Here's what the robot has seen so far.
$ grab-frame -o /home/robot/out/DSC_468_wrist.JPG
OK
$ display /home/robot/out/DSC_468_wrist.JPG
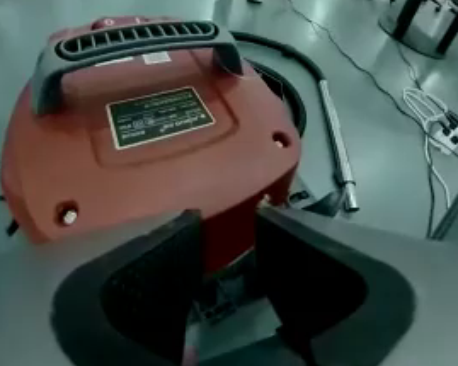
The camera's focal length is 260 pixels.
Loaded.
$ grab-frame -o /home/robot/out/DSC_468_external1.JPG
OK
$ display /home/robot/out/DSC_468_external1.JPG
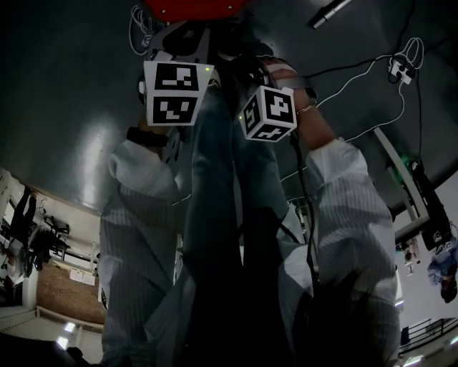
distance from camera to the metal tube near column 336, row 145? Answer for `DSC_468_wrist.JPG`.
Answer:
Around 75.7 centimeters.
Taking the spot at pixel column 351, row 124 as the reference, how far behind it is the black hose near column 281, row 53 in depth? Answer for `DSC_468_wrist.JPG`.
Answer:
Around 14.3 centimeters.
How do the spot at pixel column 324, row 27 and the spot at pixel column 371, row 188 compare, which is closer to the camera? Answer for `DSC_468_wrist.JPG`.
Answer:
The spot at pixel column 371, row 188.
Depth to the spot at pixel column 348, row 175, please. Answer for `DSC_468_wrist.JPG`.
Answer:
Around 71.5 centimeters.
